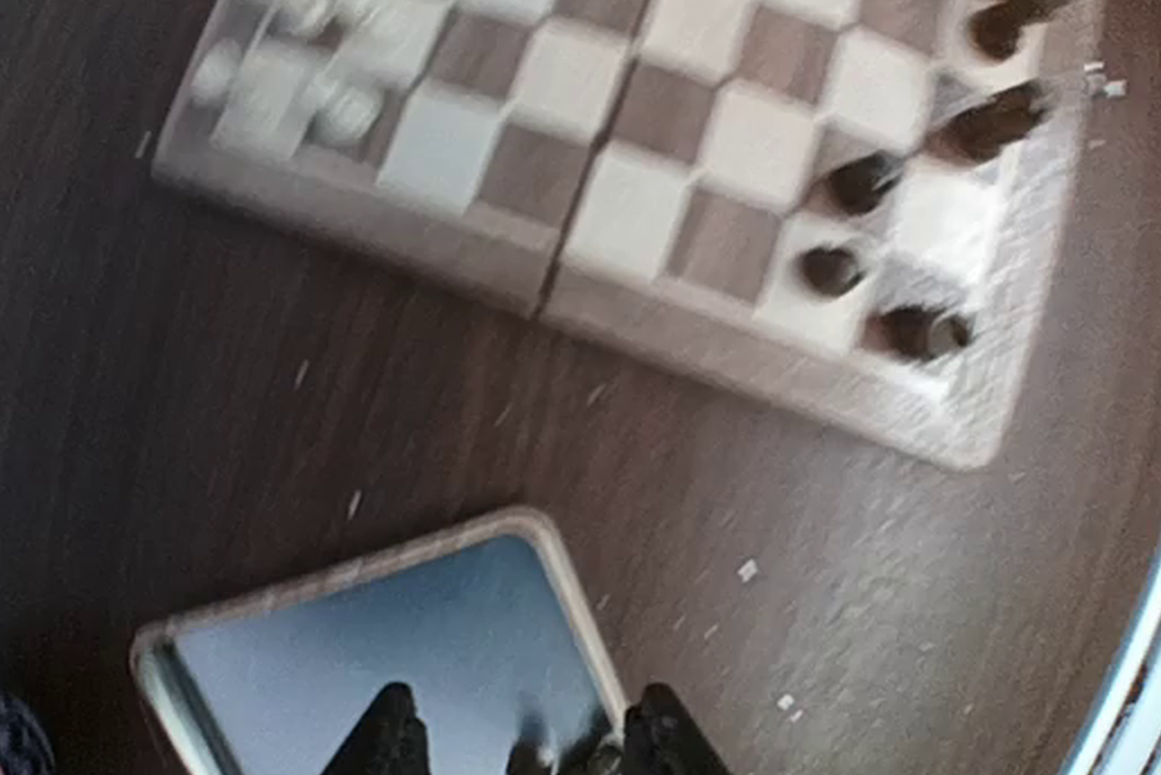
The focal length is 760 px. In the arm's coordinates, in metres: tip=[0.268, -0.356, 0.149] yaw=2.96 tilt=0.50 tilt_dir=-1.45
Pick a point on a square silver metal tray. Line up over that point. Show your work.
Square silver metal tray: pixel (339, 642)
Going straight down, the gripper lands at: (597, 515)
Gap right in the picture ≈ -0.087 m
Gap up in the picture ≈ -0.051 m
Picture right, in the arm's axes = (cos(yaw), sin(yaw)) = (cos(2.96), sin(2.96)) = (-0.984, 0.181)
Picture up, in the arm's axes = (-sin(yaw), cos(yaw)) = (-0.181, -0.984)
Move = gap right × picture right + gap up × picture up = -0.087 × (-0.984, 0.181) + (-0.051) × (-0.181, -0.984) = (0.095, 0.034) m
Goal = tip + move = (0.268, -0.356) + (0.095, 0.034) = (0.363, -0.322) m
Length of the move = √(0.095² + 0.034²) = 0.101 m
Lined up to begin with (within 0.02 m)? 0.101 ≥ 0.02, so no
